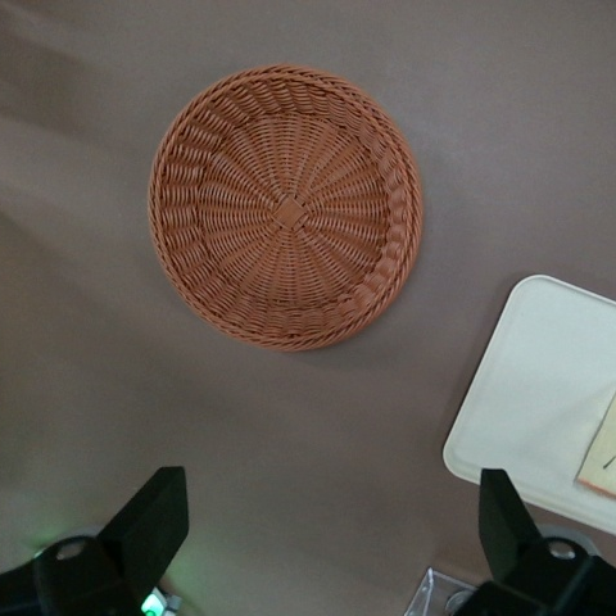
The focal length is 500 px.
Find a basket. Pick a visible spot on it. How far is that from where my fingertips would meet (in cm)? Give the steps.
Where the fingertips would meet: at (337, 474), depth ≈ 16.3 cm
Basket: at (286, 193), depth ≈ 54.7 cm
Forward = object depth − fingertip depth = 54.7 − 16.3 = 38.4 cm
Right of the fingertips ≈ -8.4 cm
Down from the fingertips ≈ -18.6 cm
Total distance = √(forward² + right² + down²) = √(38.4² + (-8.4)² + (-18.6)²) = 43.5 cm
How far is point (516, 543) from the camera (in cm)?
11.2
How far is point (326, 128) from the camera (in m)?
0.538
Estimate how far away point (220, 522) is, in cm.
66.0
